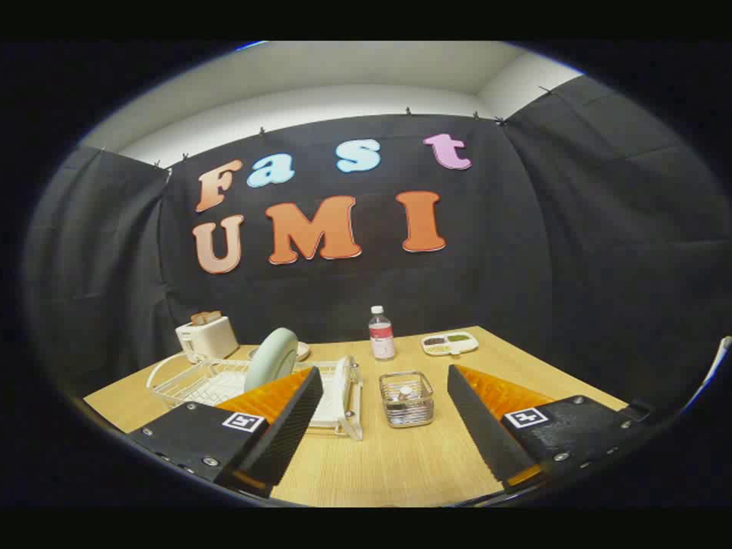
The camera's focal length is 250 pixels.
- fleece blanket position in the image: Not in view
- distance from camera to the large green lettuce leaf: Large green lettuce leaf not visible
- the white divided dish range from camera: 0.67m
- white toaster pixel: column 207, row 337
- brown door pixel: Not in this picture
